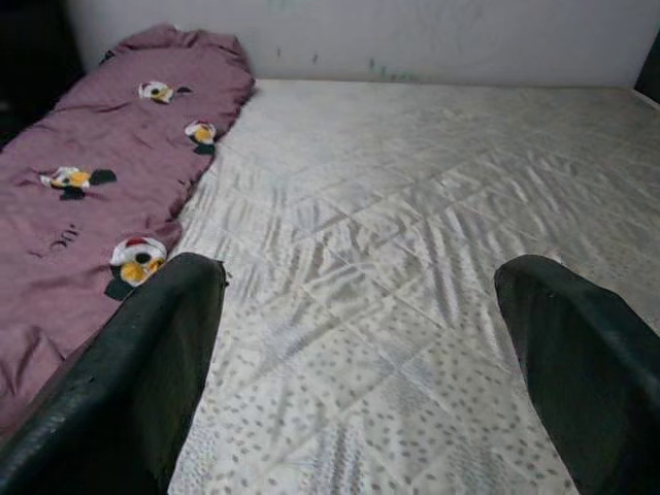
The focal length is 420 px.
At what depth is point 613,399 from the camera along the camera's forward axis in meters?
0.065

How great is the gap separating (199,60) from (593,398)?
1.374 meters

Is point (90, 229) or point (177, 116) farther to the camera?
point (177, 116)

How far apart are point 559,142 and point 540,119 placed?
0.151 meters

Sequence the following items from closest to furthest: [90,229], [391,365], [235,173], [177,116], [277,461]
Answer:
[277,461], [391,365], [90,229], [235,173], [177,116]

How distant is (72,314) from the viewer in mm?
548

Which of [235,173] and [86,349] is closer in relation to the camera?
[86,349]

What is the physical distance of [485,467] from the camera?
16.48 inches

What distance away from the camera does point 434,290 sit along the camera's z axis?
0.617m

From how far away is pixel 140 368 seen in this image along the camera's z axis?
6.1cm

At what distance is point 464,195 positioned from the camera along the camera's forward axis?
83.0 cm

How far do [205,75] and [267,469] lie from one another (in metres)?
1.100

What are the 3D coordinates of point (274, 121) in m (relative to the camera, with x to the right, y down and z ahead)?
(-0.141, -0.323, 1.114)

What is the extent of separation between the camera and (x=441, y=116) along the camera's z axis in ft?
3.804

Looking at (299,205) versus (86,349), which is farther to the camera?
(299,205)

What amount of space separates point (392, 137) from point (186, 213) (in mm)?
536

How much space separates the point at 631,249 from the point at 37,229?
993 mm

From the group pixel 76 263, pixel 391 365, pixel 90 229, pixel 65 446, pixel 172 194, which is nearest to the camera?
pixel 65 446

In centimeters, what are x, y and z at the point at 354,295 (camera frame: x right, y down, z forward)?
(3.7, 7.5, 60.9)

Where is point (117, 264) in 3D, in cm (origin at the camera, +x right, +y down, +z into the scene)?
(-31.3, 3.1, 62.5)

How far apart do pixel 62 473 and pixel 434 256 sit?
663 millimetres

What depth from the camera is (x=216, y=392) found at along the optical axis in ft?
1.600

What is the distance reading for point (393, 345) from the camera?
0.538 m
